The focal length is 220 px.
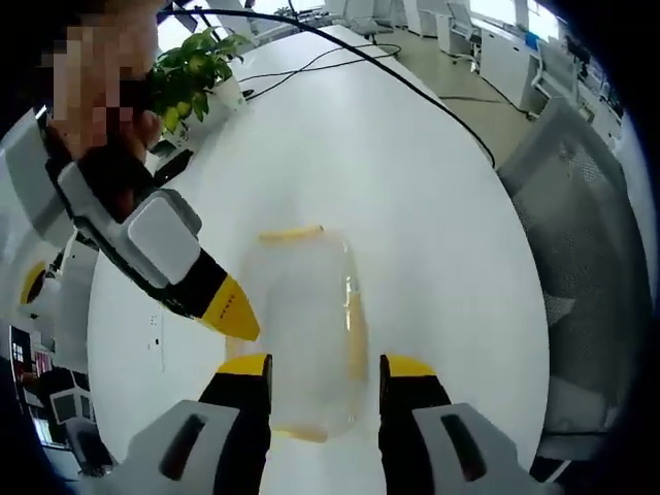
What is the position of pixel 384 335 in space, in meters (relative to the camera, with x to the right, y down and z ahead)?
(0.059, 0.081, 0.206)

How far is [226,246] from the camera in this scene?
0.978 ft

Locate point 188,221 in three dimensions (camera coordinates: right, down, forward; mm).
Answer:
(-64, -16, 85)

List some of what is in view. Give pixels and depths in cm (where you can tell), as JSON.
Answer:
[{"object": "black cable", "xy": [386, 68]}, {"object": "white table", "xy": [413, 186], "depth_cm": 25.8}, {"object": "clear plastic food container", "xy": [307, 330]}, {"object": "grey mesh chair", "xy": [583, 237]}, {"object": "yellow latch", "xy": [290, 235], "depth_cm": 27.6}, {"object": "potted plant", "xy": [196, 62]}]

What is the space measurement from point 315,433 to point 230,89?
2.275 feet

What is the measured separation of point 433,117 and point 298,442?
1.728ft

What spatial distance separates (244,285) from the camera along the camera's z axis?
26.7 centimetres

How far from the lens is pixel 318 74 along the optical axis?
1.497 ft

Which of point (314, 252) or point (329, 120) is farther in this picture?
point (329, 120)

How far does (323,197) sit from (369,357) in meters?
0.20

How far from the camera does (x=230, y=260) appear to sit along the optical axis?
0.942 feet

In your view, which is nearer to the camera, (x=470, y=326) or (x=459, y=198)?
(x=470, y=326)

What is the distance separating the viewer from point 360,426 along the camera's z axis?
175 mm

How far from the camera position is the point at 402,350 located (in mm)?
196

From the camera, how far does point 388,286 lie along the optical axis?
0.734 ft

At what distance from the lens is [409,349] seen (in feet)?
0.64

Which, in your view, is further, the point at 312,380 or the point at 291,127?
the point at 291,127

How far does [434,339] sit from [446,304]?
0.04 m
